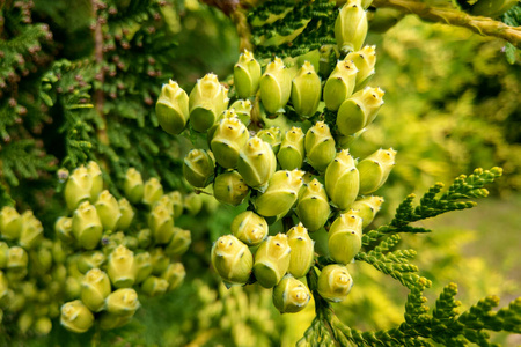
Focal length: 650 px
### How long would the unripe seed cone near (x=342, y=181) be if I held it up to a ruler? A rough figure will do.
~1 centimeter

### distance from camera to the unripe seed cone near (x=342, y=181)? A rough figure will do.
~12 centimeters

